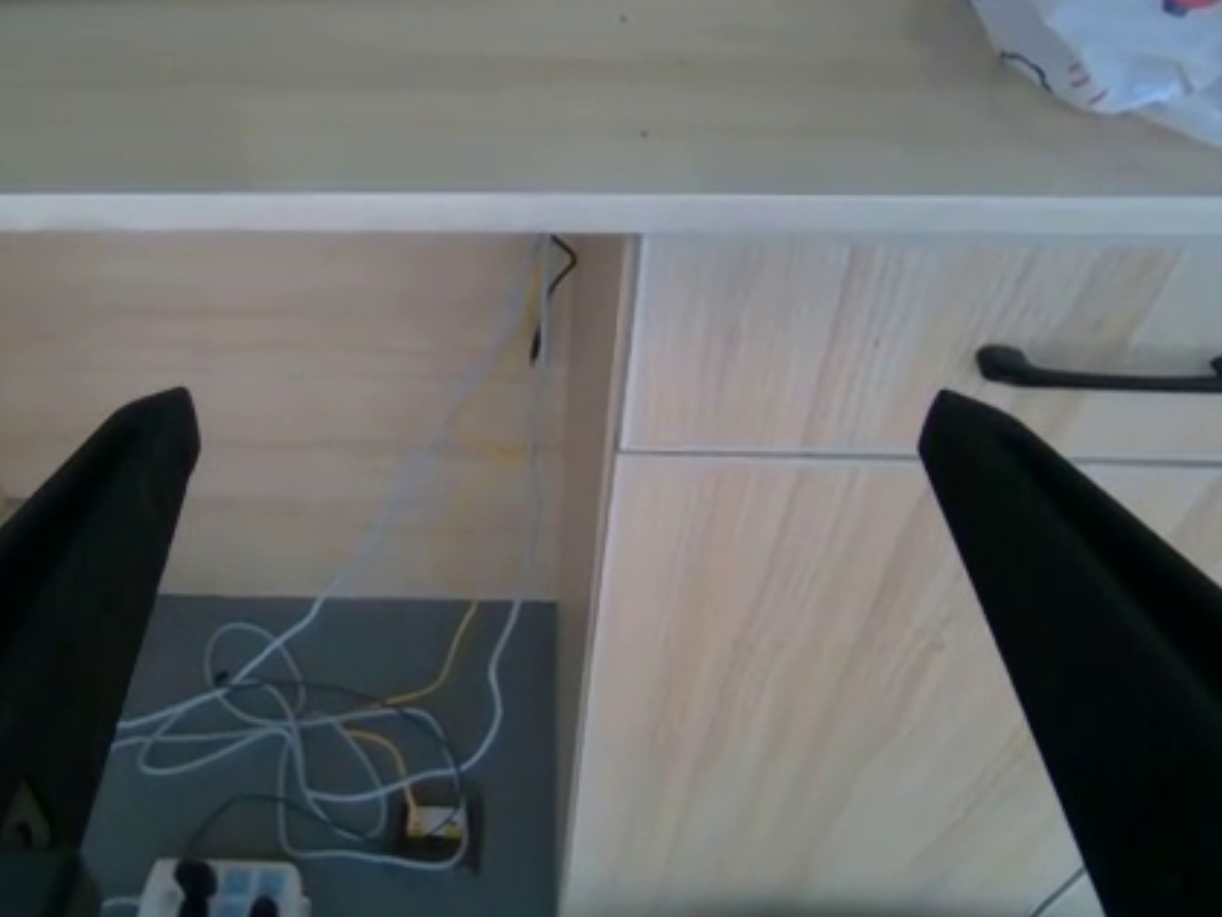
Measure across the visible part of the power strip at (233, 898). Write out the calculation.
True size ≈ 18.8 cm
Edge pixels: (141, 898), (306, 898)
Size in the image = 306 − 141 = 165 px
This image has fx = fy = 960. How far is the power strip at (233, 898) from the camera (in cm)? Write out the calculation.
Distance = focal length × true size / size in the image = 960 × 18.8 / 165 = 109.4 cm
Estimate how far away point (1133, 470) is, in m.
0.49
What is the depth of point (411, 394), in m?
1.06
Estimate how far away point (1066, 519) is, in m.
0.11
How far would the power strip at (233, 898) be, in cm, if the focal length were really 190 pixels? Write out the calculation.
Distance = focal length × true size / size in the image = 190 × 18.8 / 165 = 21.6 cm
